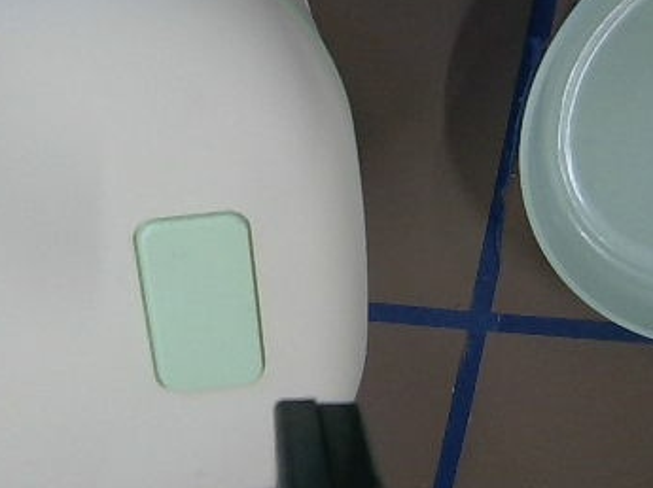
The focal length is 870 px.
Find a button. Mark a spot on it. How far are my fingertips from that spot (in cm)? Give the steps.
Where the fingertips would meet: at (318, 462), depth ≈ 16.0 cm
Button: at (199, 303), depth ≈ 19.7 cm
Ahead = object depth − fingertip depth = 19.7 − 16.0 = 3.7 cm
Right of the fingertips ≈ -2.4 cm
Down from the fingertips ≈ -2.2 cm
Straight-line distance = √(ahead² + right² + down²) = √(3.7² + (-2.4)² + (-2.2)²) = 4.9 cm
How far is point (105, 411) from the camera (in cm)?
20.7
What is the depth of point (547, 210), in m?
0.37
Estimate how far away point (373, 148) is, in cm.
38.3
